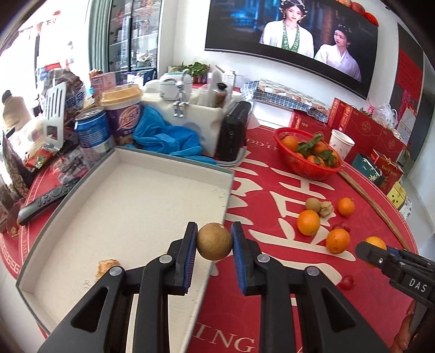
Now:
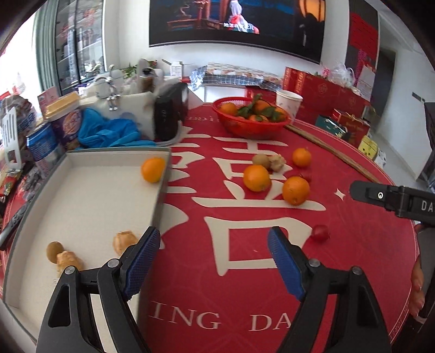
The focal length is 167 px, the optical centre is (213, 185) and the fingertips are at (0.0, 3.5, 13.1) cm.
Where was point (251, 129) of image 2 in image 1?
[308, 169]
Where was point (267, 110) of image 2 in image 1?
[325, 152]
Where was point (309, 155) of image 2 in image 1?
[353, 206]
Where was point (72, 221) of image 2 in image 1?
[114, 223]
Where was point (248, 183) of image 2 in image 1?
[300, 226]
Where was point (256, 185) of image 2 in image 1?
[307, 229]
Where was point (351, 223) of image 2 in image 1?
[371, 277]
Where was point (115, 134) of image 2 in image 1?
[177, 143]
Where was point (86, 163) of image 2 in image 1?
[138, 164]
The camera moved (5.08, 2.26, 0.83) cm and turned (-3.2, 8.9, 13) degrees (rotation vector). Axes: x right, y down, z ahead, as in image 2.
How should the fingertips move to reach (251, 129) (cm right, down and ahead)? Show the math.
In image 1: (308, 169)
Lens distortion: too large to triangulate
Estimated depth ≈ 28.7 cm
Right of the camera ≈ 6.9 cm
Down from the camera ≈ -10.2 cm
Offset = (right, down, depth) - fingertips = (6.9, -10.2, 28.7) - (0.0, 3.5, 13.1) = (6.9, -13.7, 15.6) cm
Would closing now pinch that exact spot? no
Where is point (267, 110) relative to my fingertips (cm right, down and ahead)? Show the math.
In image 1: (325, 152)
Lens distortion: too large to triangulate
Estimated depth ≈ 28.8 cm
Right of the camera ≈ 10.5 cm
Down from the camera ≈ -14.6 cm
Offset = (right, down, depth) - fingertips = (10.5, -14.6, 28.8) - (0.0, 3.5, 13.1) = (10.5, -18.1, 15.7) cm
Would closing now pinch that exact spot? no
